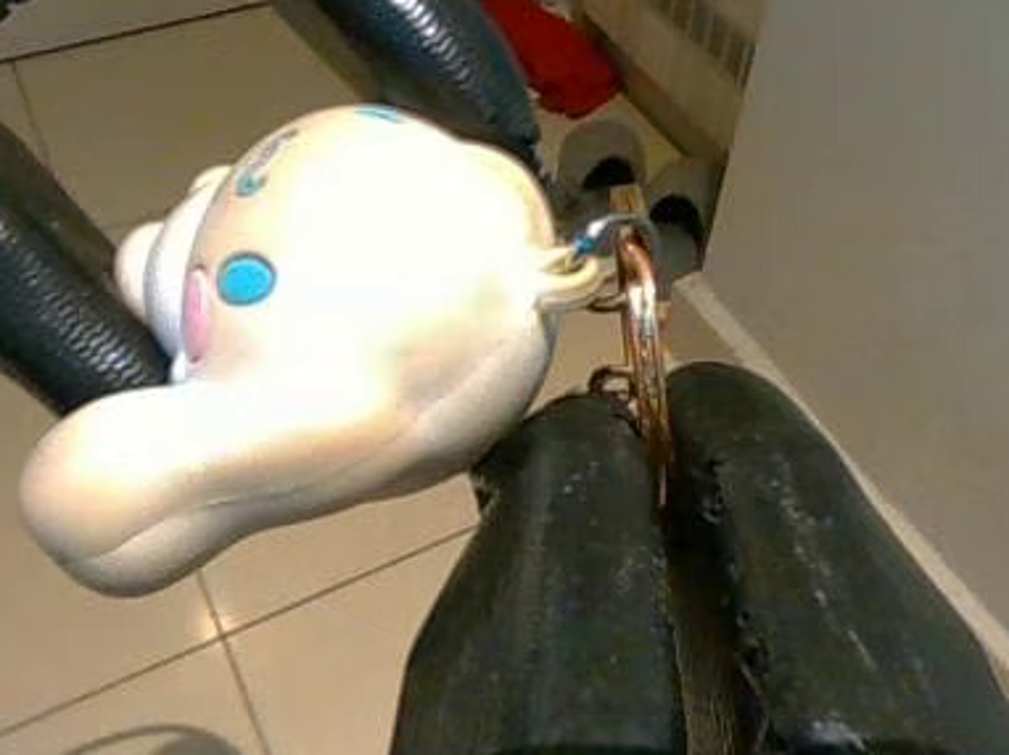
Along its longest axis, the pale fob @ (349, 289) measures 5.1 cm.
